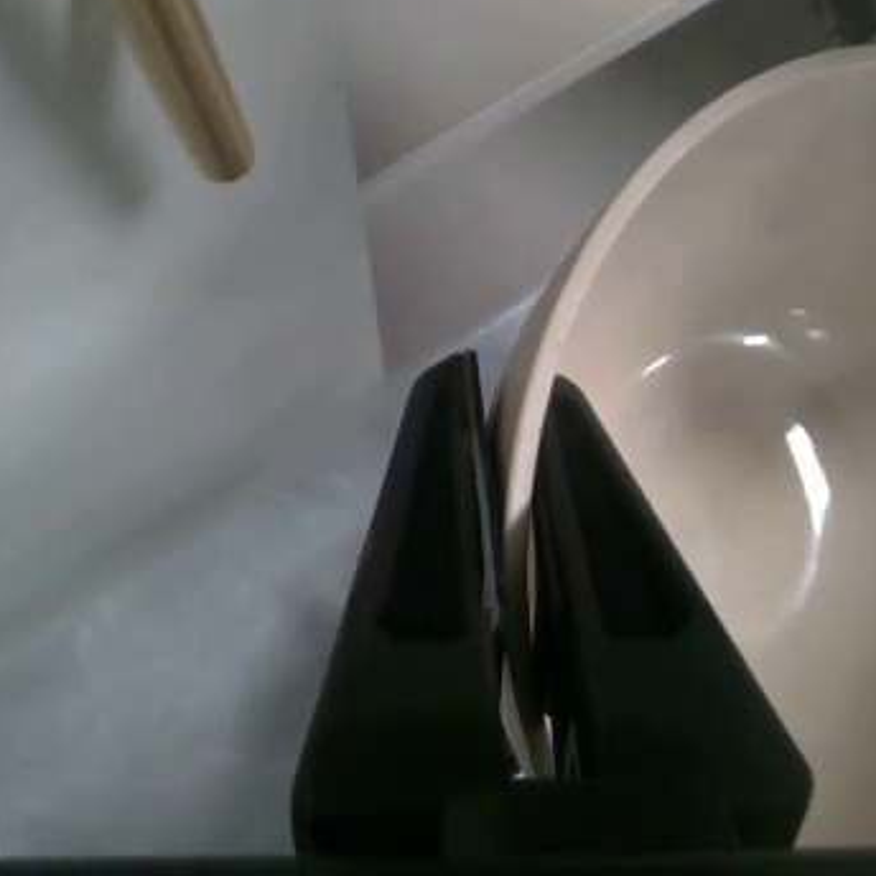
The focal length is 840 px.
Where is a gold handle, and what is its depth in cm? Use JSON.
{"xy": [174, 19], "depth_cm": 11.9}
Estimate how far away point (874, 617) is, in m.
0.174
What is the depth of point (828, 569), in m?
0.179
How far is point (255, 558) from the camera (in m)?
0.688
